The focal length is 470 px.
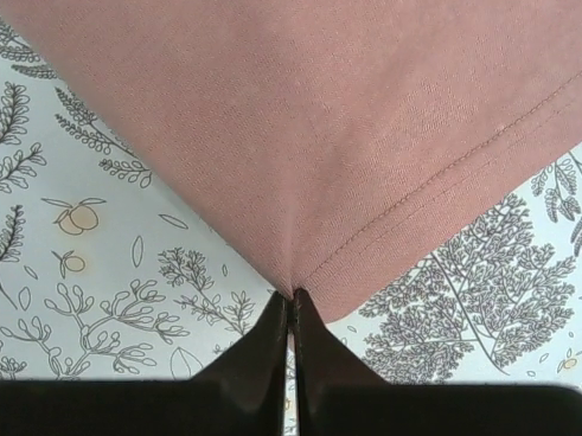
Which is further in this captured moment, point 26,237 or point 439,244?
point 439,244

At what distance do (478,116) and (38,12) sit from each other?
135 millimetres

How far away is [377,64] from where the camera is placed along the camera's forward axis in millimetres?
145

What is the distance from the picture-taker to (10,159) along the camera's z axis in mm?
144

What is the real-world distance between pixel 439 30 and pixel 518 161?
0.059 m

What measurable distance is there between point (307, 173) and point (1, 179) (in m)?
0.098

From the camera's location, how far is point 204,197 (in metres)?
0.160

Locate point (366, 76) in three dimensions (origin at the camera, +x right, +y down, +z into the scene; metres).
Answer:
(0.024, -0.044, 0.146)

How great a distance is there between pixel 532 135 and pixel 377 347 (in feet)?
0.368

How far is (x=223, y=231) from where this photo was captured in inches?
6.61

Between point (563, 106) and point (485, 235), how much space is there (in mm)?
55

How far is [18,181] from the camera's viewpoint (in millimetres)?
148

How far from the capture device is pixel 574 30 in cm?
14.6

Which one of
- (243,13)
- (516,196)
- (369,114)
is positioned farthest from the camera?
(516,196)

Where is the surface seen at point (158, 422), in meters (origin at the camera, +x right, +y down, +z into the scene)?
(-0.009, 0.014, 0.032)

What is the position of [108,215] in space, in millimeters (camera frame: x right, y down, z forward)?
(-62, -1, 159)

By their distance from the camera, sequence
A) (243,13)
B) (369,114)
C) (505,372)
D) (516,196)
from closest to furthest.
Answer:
(243,13), (369,114), (516,196), (505,372)

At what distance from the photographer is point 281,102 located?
0.481 feet

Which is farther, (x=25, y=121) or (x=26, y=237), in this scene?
(x=26, y=237)

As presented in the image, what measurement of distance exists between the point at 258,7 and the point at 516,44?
81 millimetres

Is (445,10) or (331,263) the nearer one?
(445,10)

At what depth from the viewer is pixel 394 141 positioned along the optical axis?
0.159 metres

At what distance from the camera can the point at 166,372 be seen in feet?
0.670
